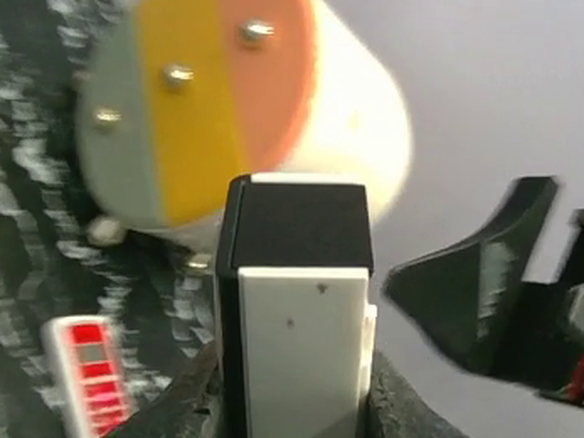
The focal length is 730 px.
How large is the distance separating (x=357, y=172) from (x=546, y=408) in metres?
0.399

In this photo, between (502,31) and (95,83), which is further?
(502,31)

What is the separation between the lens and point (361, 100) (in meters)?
0.588

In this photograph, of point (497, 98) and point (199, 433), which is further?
point (497, 98)

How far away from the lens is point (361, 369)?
10.8 cm

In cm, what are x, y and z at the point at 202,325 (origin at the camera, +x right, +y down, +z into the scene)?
(-8.7, 10.6, 71.3)

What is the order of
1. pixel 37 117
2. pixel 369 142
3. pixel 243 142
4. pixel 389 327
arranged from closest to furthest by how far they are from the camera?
pixel 243 142, pixel 369 142, pixel 37 117, pixel 389 327

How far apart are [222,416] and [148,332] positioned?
1.813ft

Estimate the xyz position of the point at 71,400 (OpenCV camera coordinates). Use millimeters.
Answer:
(-160, 131, 522)

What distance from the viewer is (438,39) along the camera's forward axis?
0.767 m

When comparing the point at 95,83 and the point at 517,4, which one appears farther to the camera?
the point at 517,4

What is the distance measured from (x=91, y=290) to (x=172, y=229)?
9.8 centimetres

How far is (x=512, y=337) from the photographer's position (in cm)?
32.0

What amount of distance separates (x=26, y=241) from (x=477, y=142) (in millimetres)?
461

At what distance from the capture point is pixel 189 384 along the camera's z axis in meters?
0.116

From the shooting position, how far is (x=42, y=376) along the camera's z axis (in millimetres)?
523

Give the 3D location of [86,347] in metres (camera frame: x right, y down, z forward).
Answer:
(-0.156, 0.098, 0.551)

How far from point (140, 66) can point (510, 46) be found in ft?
1.214

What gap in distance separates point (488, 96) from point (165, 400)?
70.4 centimetres

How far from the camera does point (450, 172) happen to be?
79.0cm

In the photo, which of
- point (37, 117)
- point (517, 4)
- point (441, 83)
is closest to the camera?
point (37, 117)

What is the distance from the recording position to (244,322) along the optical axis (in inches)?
4.06

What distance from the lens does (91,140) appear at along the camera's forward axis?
2.040ft
